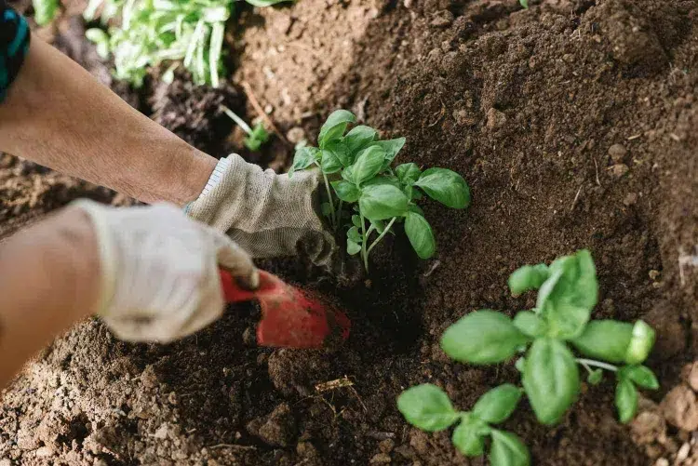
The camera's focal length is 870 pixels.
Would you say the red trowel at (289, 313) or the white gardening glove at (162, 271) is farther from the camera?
red trowel
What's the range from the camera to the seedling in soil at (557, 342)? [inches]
24.1
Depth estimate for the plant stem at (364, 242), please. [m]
0.794
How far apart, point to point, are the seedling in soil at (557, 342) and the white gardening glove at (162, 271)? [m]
0.279
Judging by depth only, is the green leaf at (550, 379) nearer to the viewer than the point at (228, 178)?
yep
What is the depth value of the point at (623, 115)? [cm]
73.7
